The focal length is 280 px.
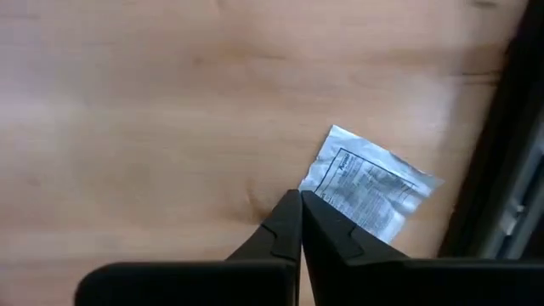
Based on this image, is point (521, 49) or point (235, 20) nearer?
point (235, 20)

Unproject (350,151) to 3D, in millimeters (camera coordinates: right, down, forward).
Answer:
(30, -1, 114)

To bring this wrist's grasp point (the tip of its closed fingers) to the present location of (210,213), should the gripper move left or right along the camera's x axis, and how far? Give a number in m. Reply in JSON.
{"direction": "left", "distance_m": 0.038}

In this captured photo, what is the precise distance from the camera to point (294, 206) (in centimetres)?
8.8

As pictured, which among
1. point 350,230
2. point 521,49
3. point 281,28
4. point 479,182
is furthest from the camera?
point 479,182

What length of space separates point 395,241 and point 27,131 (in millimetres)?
158

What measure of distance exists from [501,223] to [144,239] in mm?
166

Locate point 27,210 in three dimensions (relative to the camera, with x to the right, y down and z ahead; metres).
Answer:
(-0.086, 0.019, 0.093)

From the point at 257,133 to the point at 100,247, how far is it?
74 mm

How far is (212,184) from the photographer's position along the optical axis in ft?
0.35

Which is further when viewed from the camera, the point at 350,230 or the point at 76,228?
the point at 76,228

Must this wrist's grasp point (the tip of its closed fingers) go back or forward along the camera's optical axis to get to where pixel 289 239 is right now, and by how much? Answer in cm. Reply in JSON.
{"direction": "back", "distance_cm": 4.2}

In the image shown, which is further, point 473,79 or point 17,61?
point 473,79

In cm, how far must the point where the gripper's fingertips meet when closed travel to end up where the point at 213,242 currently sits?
4.3

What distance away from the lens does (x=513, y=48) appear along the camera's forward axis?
11.8cm

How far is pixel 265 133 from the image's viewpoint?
104mm

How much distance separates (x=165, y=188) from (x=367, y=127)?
84 mm

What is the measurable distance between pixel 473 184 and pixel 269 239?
126 millimetres

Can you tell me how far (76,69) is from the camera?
0.08m

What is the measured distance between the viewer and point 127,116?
0.09m

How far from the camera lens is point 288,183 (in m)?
0.11

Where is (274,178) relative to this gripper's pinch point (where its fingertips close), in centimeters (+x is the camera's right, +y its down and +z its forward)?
(-1.2, -0.8, 0.3)

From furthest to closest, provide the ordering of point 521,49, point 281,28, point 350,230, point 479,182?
point 479,182
point 521,49
point 281,28
point 350,230

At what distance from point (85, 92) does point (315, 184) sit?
88 mm

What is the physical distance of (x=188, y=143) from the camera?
98mm

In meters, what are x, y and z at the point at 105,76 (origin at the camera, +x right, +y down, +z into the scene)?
(-0.053, -0.024, 0.084)

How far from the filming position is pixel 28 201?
92mm
